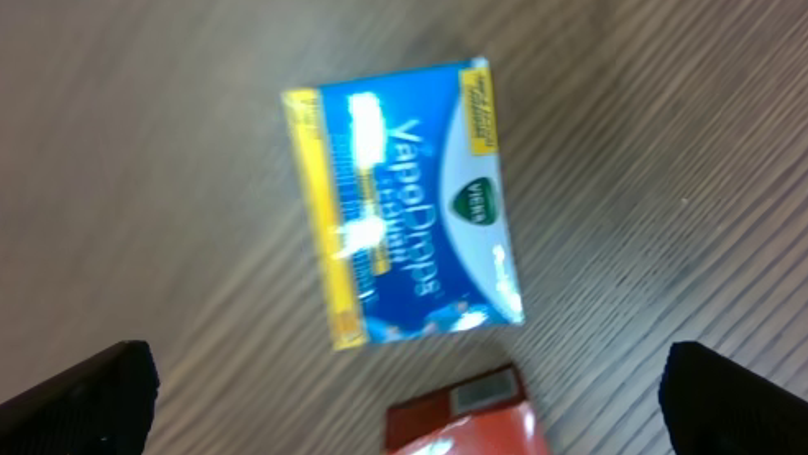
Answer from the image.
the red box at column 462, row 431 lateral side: right
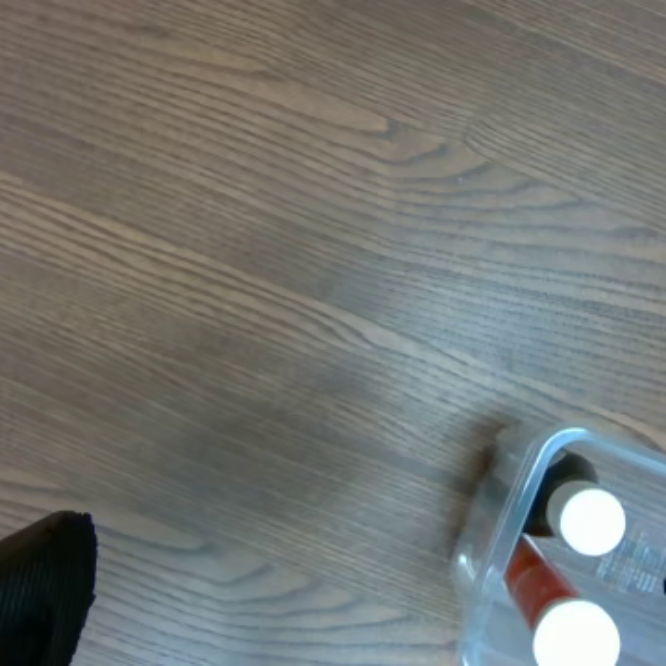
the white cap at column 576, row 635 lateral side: right
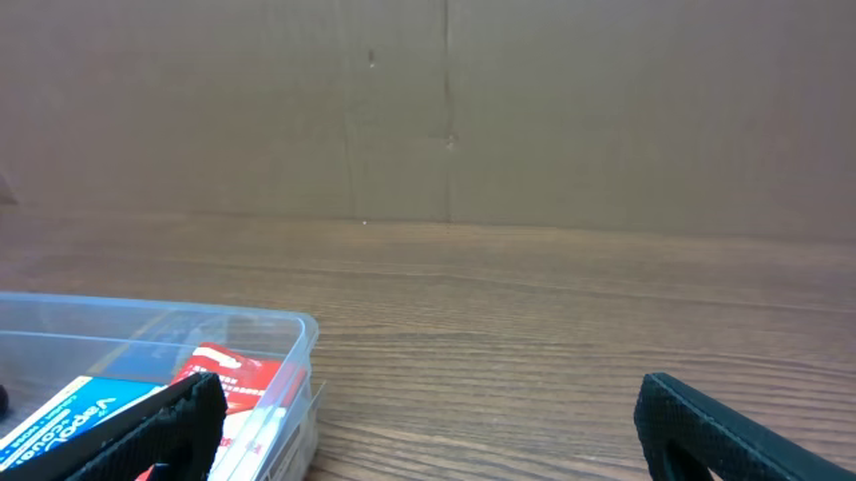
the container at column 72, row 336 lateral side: left
